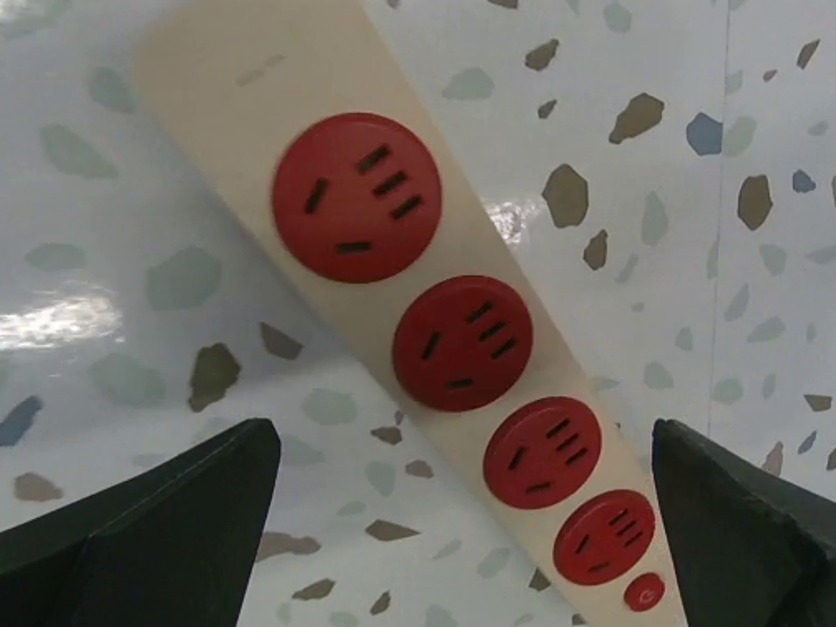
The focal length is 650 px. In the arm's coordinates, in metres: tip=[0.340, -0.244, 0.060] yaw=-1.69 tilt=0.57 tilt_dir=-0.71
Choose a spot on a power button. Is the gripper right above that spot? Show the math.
Power button: pixel (644, 591)
Spot straight below the gripper: (441, 398)
Gap right in the image ~ 0.073 m
Gap up in the image ~ -0.091 m
Image right, in the arm's axes = (cos(yaw), sin(yaw)) = (cos(-1.69), sin(-1.69)) = (-0.119, -0.993)
Image up, in the arm's axes = (-sin(yaw), cos(yaw)) = (0.993, -0.119)
Move = gap right * image right + gap up * image up = 0.073 * (-0.119, -0.993) + (-0.091) * (0.993, -0.119) = (-0.099, -0.062) m
Target = tip + move = (0.340, -0.244) + (-0.099, -0.062) = (0.241, -0.306) m
Distance to move = sqrt((-0.099)**2 + (-0.062)**2) = 0.117 m
Lined up (within 0.02 m)? 0.117 >= 0.02, so no
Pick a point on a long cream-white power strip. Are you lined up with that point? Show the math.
Long cream-white power strip: pixel (272, 80)
Spot straight below the gripper: (441, 398)
Gap right in the image ~ -0.032 m
Gap up in the image ~ 0.076 m
Image right, in the arm's axes = (cos(yaw), sin(yaw)) = (cos(-1.69), sin(-1.69)) = (-0.119, -0.993)
Image up, in the arm's axes = (-sin(yaw), cos(yaw)) = (0.993, -0.119)
Move = gap right * image right + gap up * image up = -0.032 * (-0.119, -0.993) + 0.076 * (0.993, -0.119) = (0.079, 0.023) m
Target = tip + move = (0.340, -0.244) + (0.079, 0.023) = (0.419, -0.221) m
Distance to move = sqrt(0.079**2 + 0.023**2) = 0.082 m
Lined up (within 0.02 m)? 0.082 >= 0.02, so no
